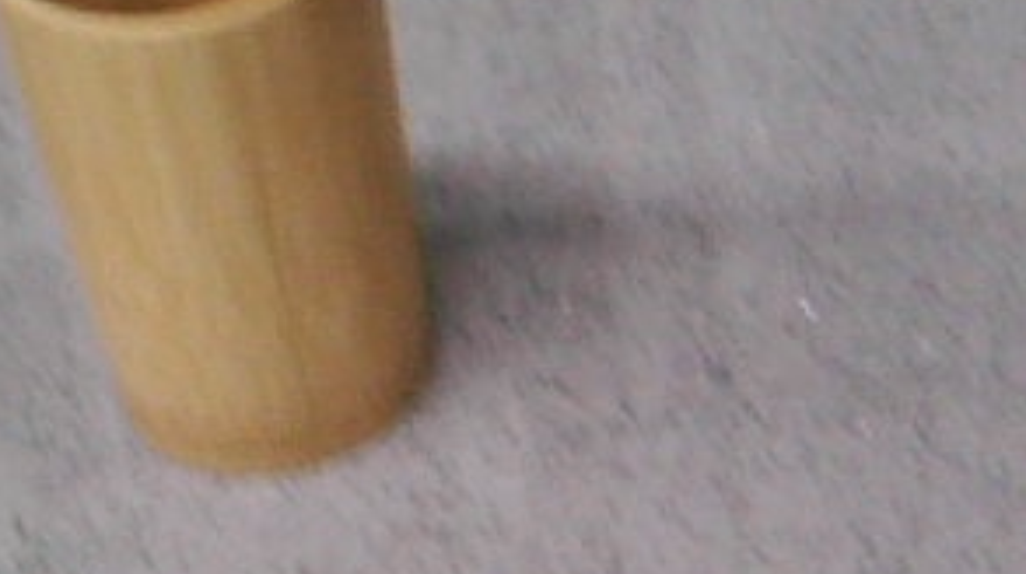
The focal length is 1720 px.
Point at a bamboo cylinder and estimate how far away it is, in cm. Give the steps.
Position in the image: (211, 106)
Opposite edges: (52, 190), (392, 79)
Span in the image = sqrt((392 - 52)^2 + (190 - 79)^2) = 358 px
Actual span ≈ 7.2 cm
Distance = focal length * actual span / span in the image = 1720 * 7.2 / 358 = 34.6 cm
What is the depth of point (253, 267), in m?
0.355
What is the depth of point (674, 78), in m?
0.512
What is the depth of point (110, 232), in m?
0.352
